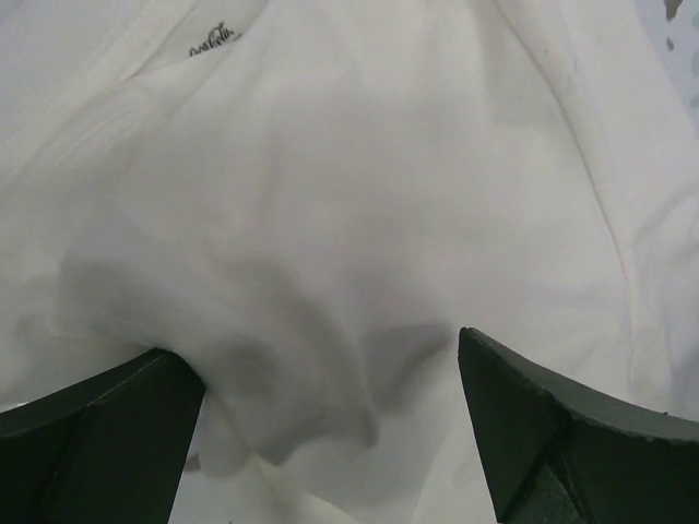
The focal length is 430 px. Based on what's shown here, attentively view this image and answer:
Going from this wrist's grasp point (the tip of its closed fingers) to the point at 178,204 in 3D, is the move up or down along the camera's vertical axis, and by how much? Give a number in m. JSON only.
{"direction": "up", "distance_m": 0.045}

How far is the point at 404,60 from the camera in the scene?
6.45 inches

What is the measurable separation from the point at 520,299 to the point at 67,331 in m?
0.18

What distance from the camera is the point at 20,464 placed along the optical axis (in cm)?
6.3

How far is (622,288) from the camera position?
8.18 inches

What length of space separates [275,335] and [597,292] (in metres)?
0.15

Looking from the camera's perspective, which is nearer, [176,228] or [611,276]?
[176,228]

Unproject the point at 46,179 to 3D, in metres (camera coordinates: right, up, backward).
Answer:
(-0.096, 0.027, -0.131)

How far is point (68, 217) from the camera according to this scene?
13.5 cm

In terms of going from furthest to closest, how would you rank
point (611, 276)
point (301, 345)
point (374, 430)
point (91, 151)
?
point (611, 276), point (374, 430), point (301, 345), point (91, 151)

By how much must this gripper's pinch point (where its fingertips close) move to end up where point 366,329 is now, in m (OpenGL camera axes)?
(0.012, -0.001, -0.024)

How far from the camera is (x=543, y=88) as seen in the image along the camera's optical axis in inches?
7.28

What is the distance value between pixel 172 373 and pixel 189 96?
9.0 centimetres

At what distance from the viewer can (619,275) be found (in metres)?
0.21

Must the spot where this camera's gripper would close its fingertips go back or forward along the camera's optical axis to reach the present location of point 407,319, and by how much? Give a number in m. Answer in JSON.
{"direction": "forward", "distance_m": 0.031}

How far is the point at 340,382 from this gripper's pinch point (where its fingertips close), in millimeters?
32

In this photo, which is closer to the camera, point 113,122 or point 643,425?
point 643,425

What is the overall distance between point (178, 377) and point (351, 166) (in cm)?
9.6

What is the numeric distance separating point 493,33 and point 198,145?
124mm

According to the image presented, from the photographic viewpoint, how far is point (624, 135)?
0.660ft

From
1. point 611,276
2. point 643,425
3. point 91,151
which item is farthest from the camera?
point 611,276

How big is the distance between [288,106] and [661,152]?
18.4 centimetres

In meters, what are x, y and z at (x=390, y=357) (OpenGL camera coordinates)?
(0.014, -0.038, -0.178)

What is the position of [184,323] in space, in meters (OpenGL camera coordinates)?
(-0.057, -0.019, -0.141)

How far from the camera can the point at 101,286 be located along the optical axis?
0.14m

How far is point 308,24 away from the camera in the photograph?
0.15 m
